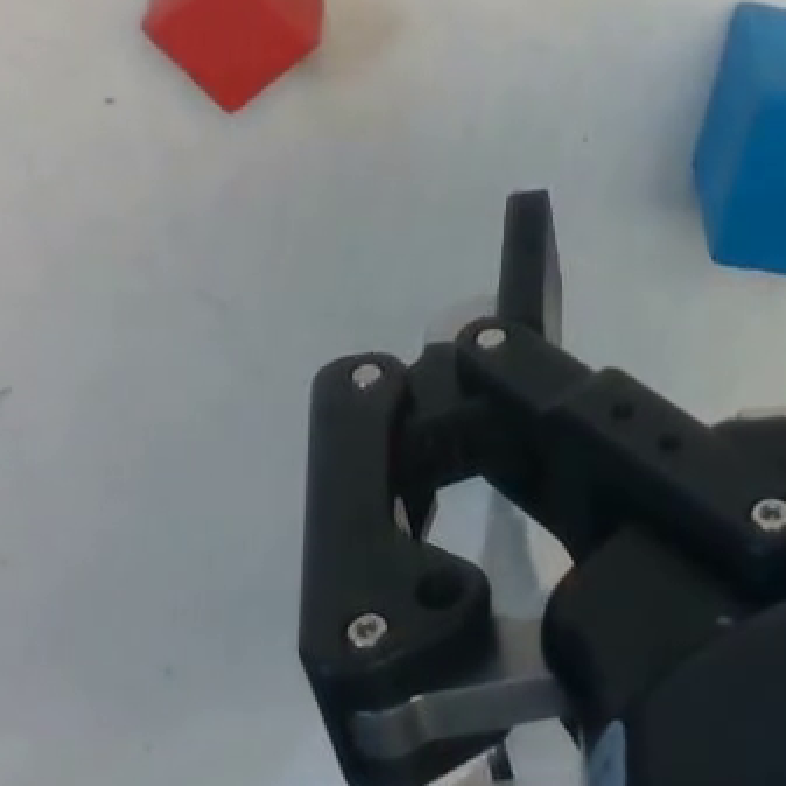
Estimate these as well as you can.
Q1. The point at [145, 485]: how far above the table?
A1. 0.0 cm

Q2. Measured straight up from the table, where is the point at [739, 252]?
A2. 5.2 cm

